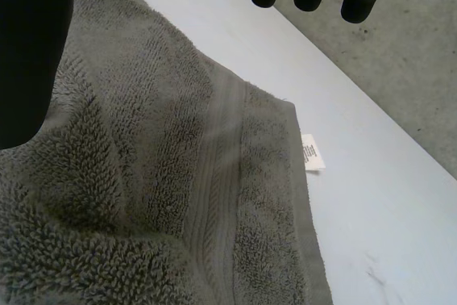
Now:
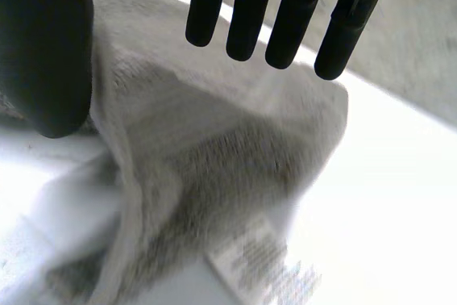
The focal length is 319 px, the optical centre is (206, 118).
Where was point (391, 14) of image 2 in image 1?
[427, 58]
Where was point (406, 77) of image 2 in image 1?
[424, 120]
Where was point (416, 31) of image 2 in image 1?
[445, 81]
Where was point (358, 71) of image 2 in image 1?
[381, 102]
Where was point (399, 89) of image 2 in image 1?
[414, 129]
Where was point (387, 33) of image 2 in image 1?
[418, 75]
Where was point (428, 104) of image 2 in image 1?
[437, 150]
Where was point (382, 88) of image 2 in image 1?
[399, 124]
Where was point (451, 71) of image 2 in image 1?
out of view
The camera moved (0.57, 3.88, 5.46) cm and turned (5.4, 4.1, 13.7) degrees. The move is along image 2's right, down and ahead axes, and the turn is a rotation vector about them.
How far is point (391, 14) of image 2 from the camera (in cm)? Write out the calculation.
Match in image 1: (427, 58)
Lens distortion: small
With the camera's turn undone = (427, 58) rotated by (-5.4, -4.1, -13.7) degrees = (376, 46)
Disparity in y = 46 - 14 = 32 px
Pixels from centre = 46 - 118 = -72 px
Depth = (focal length * move down - pixels from centre * move ahead) / disparity = (319 * 3.88 - (-72) * 5.46) / 32 = (1237.72 - (-393.12)) / 32 = 1630.84 / 32 = 51.0 cm
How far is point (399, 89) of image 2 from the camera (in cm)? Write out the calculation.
Match in image 1: (414, 129)
Lens distortion: small
With the camera's turn undone = (414, 129) rotated by (-5.4, -4.1, -13.7) degrees = (383, 113)
Disparity in y = 113 - 89 = 24 px
Pixels from centre = 113 - 118 = -5 px
Depth = (focal length * move down - pixels from centre * move ahead) / disparity = (319 * 3.88 - (-5) * 5.46) / 24 = (1237.72 - (-27.3)) / 24 = 1265.02 / 24 = 52.7 cm
